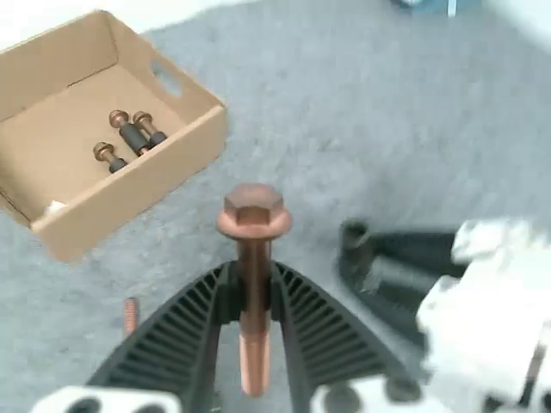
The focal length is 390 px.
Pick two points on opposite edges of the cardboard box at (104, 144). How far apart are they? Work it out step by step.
Physical span ~ 20.0 cm
Endpoints: (28, 40), (150, 206)
Span in pixels = sqrt((150 - 28)**2 + (206 - 40)**2) = 206 px
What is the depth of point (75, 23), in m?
0.393
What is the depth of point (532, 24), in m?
0.617
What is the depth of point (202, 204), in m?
0.380
